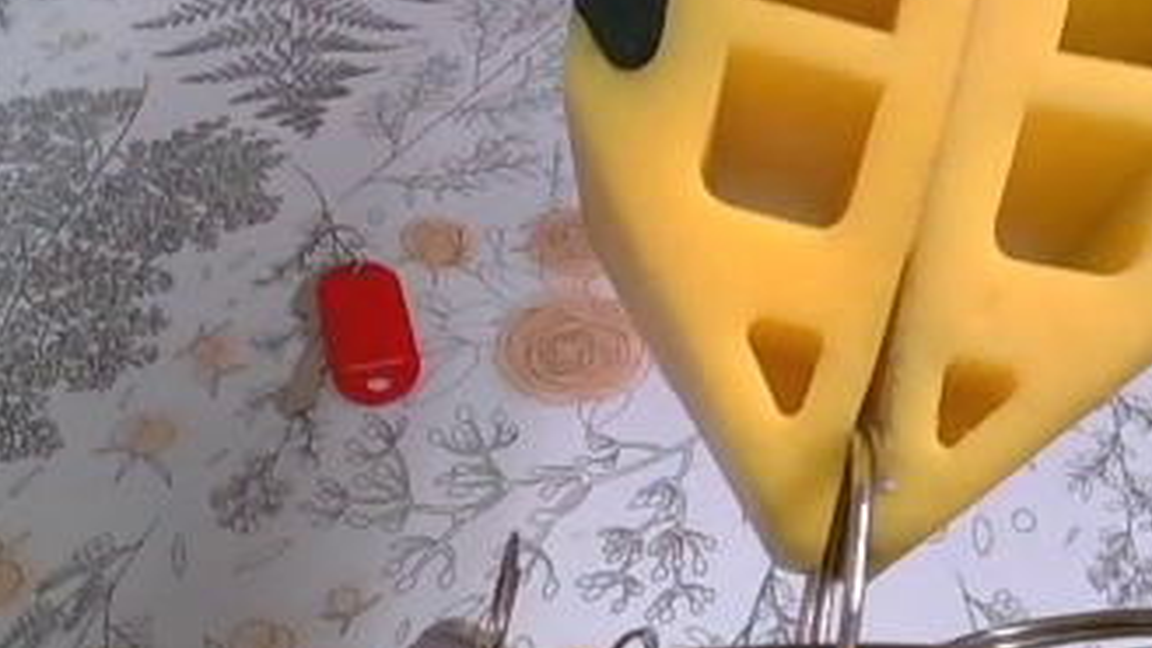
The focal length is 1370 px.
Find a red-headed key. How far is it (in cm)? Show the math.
Pixel: (358, 331)
Edges: (324, 343), (414, 325)
Size in the image = sqrt((414 - 324)^2 + (343 - 325)^2) = 92 px
Physical size: about 2.3 cm
Depth = focal length * physical size / size in the image = 1370 * 2.3 / 92 = 34.2 cm
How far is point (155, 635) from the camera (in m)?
0.290
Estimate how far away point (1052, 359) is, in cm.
8.8
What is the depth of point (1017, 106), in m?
0.087
